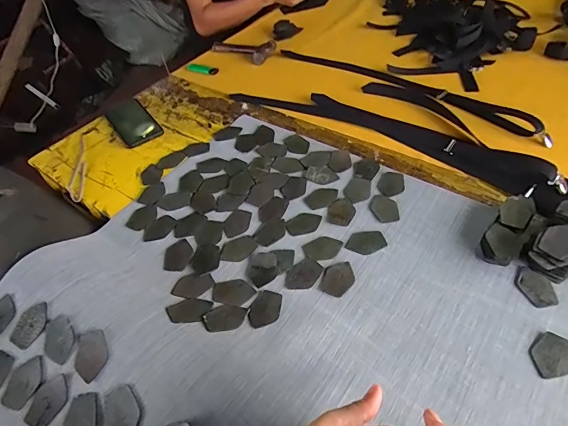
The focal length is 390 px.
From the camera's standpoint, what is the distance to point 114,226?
1.995 ft

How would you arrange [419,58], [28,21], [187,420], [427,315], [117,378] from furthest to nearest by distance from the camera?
[28,21]
[419,58]
[427,315]
[117,378]
[187,420]

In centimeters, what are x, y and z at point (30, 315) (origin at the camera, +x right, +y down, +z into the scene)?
(-31.1, 12.7, 47.4)

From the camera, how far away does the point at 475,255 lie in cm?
52.7

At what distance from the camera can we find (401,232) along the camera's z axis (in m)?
0.560

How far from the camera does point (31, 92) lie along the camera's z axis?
2336 millimetres

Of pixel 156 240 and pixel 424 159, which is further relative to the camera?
pixel 424 159

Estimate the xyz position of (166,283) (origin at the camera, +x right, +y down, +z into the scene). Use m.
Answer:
(-0.159, 0.096, 0.524)

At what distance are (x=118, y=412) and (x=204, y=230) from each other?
0.270 metres

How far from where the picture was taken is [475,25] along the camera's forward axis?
88.9 centimetres

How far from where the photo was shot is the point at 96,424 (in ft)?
1.290

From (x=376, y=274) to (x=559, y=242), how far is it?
8.72 inches

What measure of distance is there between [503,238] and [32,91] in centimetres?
264.2

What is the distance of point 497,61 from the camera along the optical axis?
0.828 meters

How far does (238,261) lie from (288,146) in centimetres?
26.0

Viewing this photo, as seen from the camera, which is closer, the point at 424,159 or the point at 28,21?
the point at 424,159

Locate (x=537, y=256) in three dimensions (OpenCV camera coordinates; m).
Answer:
(0.311, 0.053, 0.474)

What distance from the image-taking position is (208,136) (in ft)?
2.480

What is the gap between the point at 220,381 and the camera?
0.412 m

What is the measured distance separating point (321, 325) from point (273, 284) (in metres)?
0.085

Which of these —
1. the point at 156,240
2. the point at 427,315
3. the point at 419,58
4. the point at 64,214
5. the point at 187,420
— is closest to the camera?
the point at 187,420

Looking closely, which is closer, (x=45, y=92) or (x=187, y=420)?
(x=187, y=420)

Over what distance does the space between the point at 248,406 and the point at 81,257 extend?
0.320m
